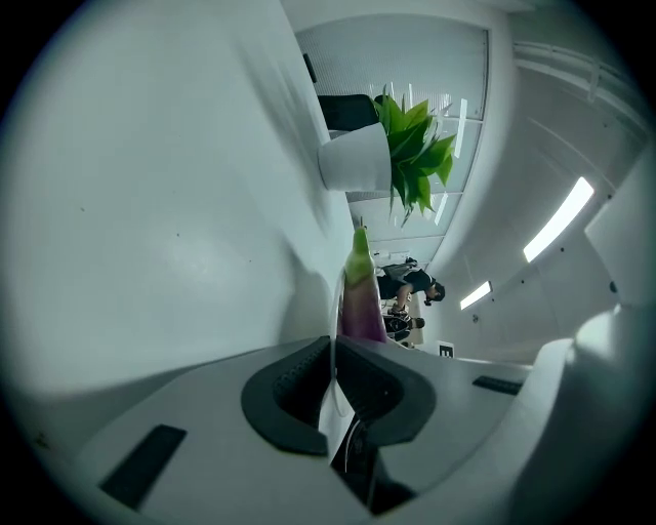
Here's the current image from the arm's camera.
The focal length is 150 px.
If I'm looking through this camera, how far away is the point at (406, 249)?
3.23 metres or so.
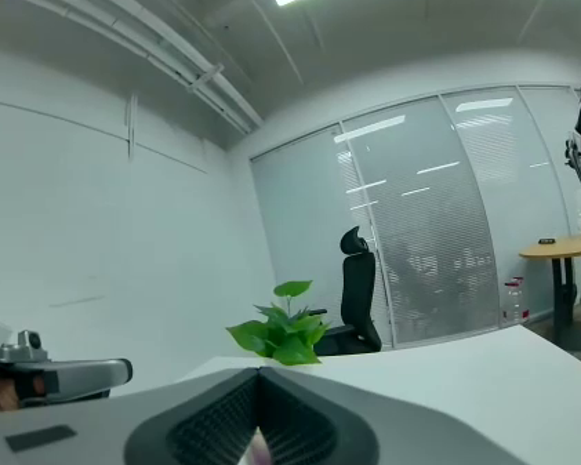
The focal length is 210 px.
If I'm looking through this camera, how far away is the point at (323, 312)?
1.63 metres or so.
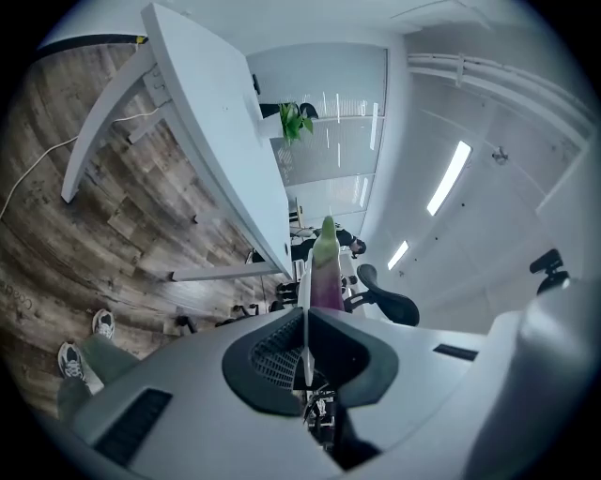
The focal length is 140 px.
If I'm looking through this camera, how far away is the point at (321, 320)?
0.09 metres or so.
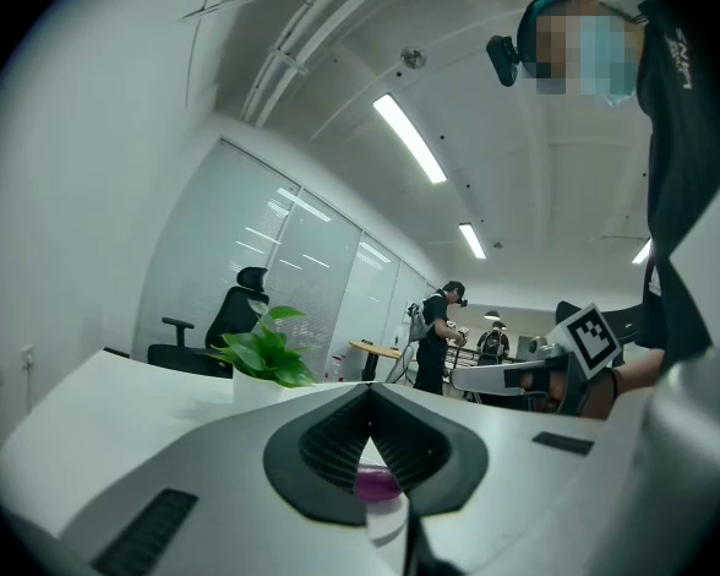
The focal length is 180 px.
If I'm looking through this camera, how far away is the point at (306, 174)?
2.14 metres or so.
